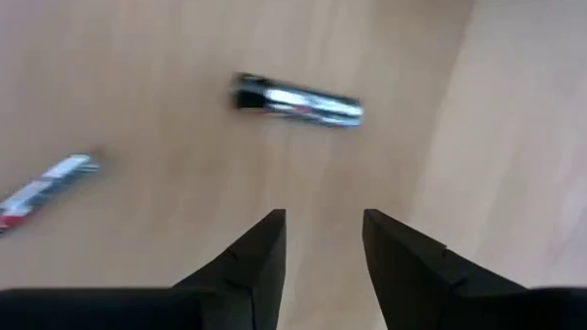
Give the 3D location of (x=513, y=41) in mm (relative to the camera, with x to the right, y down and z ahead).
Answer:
(103, -58, 147)

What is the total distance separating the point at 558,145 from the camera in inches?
6.41

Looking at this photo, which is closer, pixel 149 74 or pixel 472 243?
pixel 149 74

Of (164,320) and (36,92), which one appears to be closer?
(164,320)

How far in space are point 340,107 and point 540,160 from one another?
0.377 ft

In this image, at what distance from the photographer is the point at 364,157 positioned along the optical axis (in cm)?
14.1

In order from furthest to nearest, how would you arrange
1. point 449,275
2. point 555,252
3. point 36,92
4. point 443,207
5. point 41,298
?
point 555,252 > point 443,207 > point 36,92 > point 449,275 > point 41,298

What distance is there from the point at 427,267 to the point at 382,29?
0.340ft

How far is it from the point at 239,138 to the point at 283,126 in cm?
1.8

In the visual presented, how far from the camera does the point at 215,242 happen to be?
0.435 feet

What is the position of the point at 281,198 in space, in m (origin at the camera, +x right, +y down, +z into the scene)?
(-0.005, 0.014, 0.136)

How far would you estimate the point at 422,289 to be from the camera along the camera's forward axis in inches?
2.62

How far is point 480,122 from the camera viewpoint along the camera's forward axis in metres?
0.150

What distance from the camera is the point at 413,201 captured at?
0.491 ft

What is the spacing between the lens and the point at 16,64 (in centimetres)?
10.8

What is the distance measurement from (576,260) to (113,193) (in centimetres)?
24.2

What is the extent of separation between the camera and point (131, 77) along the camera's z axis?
4.57 inches

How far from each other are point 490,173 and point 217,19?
0.145 m

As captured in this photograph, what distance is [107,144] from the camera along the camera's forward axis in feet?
0.388

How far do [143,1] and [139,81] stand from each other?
28 millimetres

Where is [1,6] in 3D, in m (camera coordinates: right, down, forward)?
(-0.096, -0.052, 0.105)

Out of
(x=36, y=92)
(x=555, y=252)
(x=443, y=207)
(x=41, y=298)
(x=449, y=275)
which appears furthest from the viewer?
(x=555, y=252)

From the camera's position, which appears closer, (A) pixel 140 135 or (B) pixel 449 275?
(B) pixel 449 275
